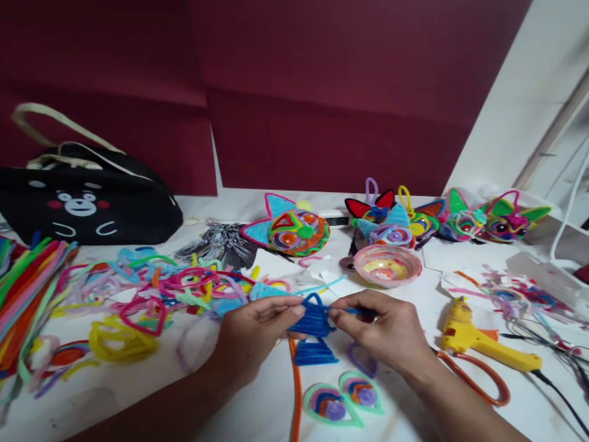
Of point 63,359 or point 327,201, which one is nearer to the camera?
point 63,359

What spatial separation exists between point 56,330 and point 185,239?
27.7 centimetres

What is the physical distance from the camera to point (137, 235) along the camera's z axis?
558mm

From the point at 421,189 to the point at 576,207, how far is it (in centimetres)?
44.1

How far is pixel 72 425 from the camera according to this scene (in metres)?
0.240

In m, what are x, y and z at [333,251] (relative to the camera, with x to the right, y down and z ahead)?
(0.078, 0.080, 0.540)

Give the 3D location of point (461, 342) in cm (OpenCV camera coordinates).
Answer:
(20.5, 19.5, 28.7)

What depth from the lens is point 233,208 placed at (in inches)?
26.75

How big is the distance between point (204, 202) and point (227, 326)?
1.590 feet

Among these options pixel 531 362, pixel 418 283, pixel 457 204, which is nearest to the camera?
pixel 531 362

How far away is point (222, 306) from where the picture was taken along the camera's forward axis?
1.191 feet

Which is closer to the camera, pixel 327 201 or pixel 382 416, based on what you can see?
pixel 382 416

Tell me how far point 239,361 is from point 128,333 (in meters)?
0.174

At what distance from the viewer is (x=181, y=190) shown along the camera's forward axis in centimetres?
62.8

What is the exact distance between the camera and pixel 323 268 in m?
0.453

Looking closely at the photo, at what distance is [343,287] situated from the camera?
1.394 feet

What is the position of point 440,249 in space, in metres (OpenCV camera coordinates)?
(0.307, 0.076, 0.540)

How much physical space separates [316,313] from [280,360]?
92 mm

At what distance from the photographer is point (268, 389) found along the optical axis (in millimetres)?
261

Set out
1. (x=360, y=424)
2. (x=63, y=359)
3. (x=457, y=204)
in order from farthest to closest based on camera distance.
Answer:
(x=457, y=204)
(x=63, y=359)
(x=360, y=424)

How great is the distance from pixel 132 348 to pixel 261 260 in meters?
0.241

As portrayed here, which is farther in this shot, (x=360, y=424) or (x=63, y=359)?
(x=63, y=359)

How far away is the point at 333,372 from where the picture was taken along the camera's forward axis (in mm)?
273
